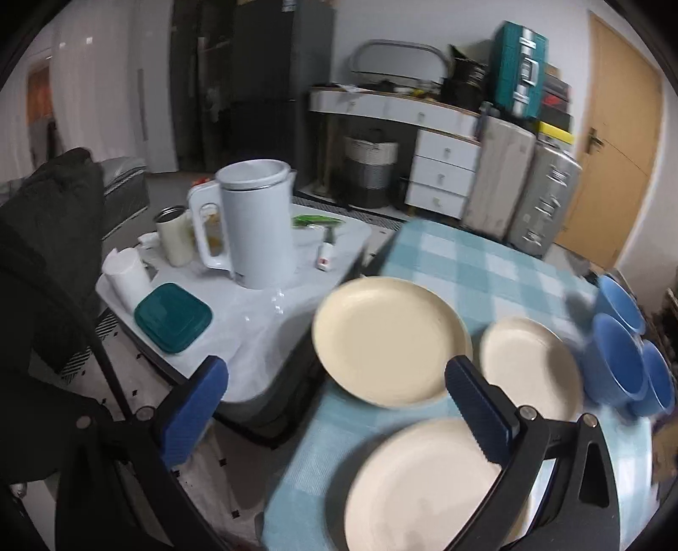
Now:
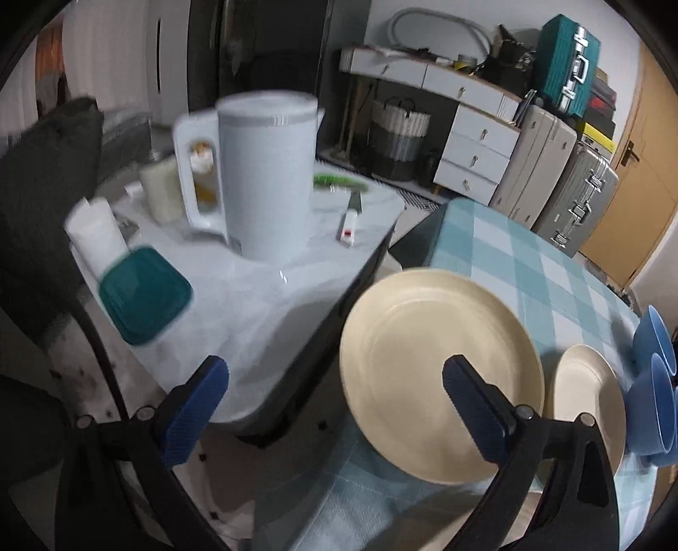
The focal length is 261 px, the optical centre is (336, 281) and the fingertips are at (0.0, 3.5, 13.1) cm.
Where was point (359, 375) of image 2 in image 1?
[329, 353]
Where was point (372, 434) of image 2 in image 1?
[343, 382]
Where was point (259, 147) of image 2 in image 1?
[251, 204]
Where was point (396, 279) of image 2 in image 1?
[350, 287]
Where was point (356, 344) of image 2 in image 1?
[324, 334]
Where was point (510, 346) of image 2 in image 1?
[444, 324]
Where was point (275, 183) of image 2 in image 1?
[265, 230]
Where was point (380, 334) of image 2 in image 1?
[341, 325]
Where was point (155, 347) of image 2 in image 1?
[186, 355]
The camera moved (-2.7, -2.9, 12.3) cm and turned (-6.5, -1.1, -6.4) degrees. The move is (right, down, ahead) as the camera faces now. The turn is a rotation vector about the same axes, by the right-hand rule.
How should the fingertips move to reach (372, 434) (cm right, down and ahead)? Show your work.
In image 1: (343, 382)
Lens distortion: too large to triangulate
Depth by eye ~ 14.5 cm
Right of the camera ~ 2.3 cm
Down from the camera ~ 9.8 cm
Offset = (right, down, depth) - fingertips = (2.3, 9.8, 14.5) - (0.0, 3.5, 13.1) = (2.3, 6.3, 1.4) cm
If I closed now, would that point be between the fingertips? no
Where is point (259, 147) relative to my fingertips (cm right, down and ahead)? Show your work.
In image 1: (251, 204)
Lens distortion: too large to triangulate
Depth by eye ~ 25.7 cm
Right of the camera ~ -8.7 cm
Down from the camera ~ -15.1 cm
Offset = (right, down, depth) - fingertips = (-8.7, -15.1, 25.7) - (0.0, 3.5, 13.1) = (-8.7, -18.6, 12.6) cm
If I closed now, would that point be between the fingertips? no
